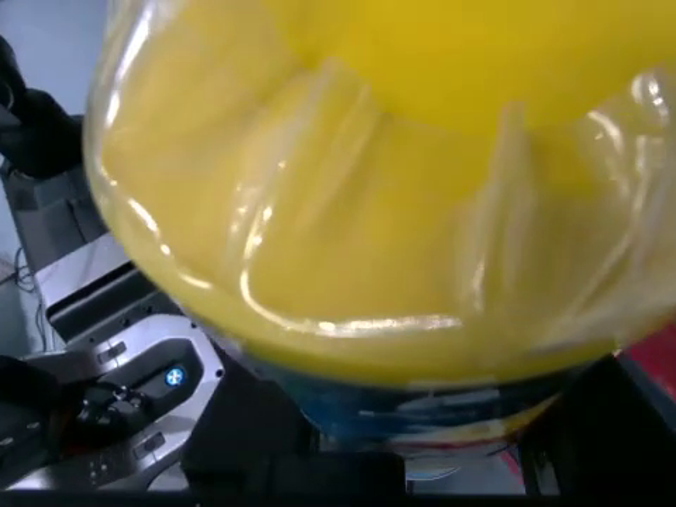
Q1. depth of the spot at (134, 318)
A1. 487 millimeters

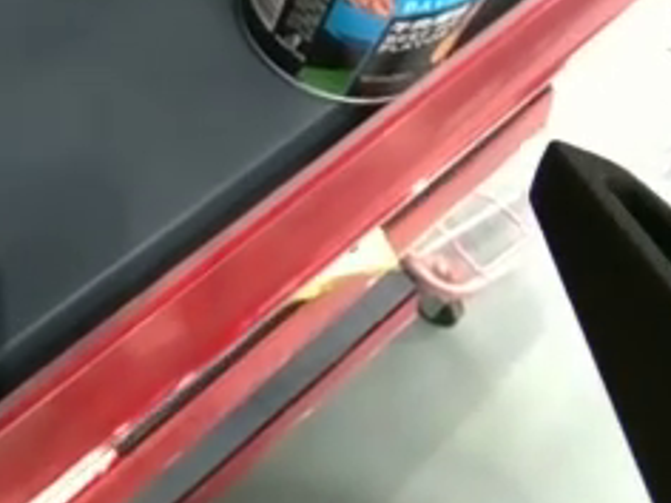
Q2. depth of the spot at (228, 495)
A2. 1146 millimeters

